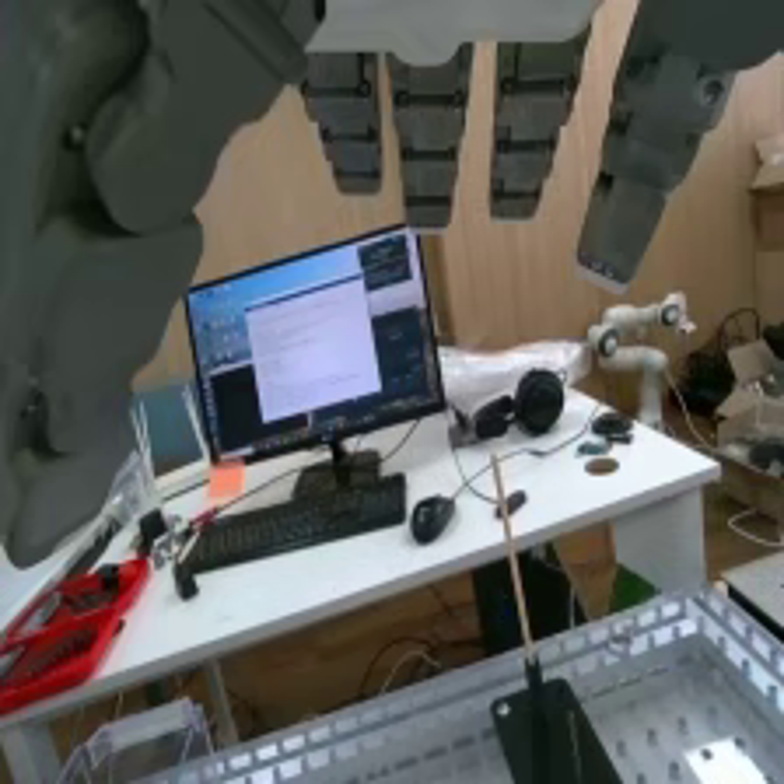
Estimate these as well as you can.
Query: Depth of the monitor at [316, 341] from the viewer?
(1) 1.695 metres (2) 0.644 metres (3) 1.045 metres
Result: (3)
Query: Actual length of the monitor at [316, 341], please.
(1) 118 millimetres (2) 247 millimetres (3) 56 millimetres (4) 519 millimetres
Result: (4)
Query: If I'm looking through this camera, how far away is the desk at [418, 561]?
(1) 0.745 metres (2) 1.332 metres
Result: (1)
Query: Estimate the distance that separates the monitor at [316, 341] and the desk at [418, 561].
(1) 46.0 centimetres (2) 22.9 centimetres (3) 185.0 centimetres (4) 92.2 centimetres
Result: (1)
